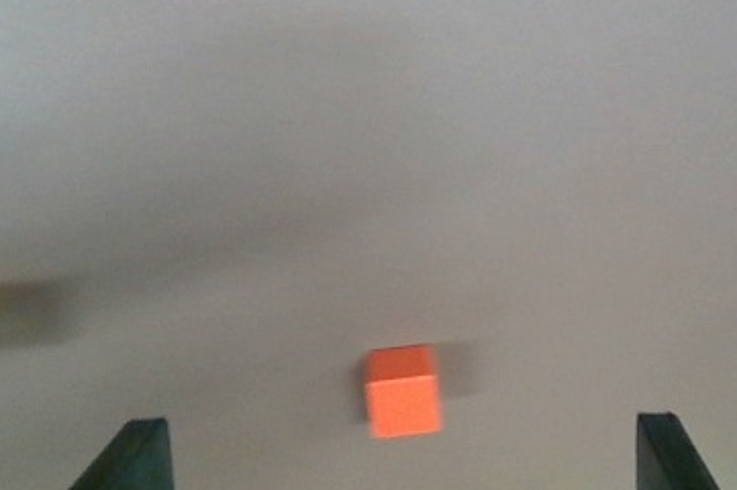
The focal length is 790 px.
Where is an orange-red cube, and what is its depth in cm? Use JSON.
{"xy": [403, 401], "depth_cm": 60.4}
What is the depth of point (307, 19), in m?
0.57
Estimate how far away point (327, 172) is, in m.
0.60
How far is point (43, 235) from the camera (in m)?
0.60
